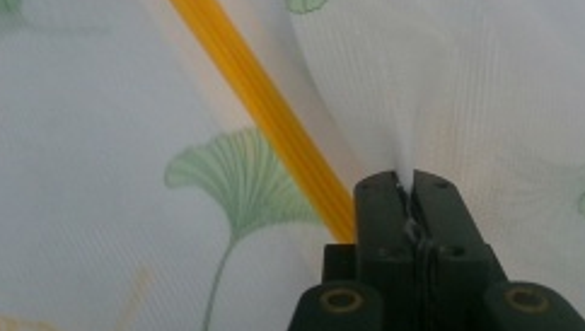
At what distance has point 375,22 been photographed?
0.526 feet

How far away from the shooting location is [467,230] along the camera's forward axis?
0.287 feet

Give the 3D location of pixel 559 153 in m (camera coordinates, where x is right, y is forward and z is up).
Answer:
(0.074, 0.139, 0.003)

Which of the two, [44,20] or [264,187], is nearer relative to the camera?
[264,187]

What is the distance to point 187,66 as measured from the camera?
6.58 inches

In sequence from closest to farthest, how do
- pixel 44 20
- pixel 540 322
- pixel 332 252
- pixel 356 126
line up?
pixel 540 322, pixel 332 252, pixel 356 126, pixel 44 20

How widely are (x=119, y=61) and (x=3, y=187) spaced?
0.162ft

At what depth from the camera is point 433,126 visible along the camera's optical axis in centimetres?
14.3

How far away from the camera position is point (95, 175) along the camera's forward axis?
0.517 ft

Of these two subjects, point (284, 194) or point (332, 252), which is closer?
point (332, 252)

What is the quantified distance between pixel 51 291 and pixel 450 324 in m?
0.111

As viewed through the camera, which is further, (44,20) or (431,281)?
(44,20)

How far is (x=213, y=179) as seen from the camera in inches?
5.94

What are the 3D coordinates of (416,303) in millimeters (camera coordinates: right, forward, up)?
(20, 82, -22)

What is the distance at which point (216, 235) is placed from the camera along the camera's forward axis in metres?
0.144

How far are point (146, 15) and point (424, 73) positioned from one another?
0.299 ft

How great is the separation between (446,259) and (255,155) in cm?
8.2

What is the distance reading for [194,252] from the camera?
144mm

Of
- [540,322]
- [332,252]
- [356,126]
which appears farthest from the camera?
[356,126]

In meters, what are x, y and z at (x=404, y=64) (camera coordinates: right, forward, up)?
(0.032, 0.149, 0.029)

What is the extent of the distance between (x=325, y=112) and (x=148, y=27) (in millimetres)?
65

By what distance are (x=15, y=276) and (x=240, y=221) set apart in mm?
62

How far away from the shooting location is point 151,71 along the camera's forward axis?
16.9cm
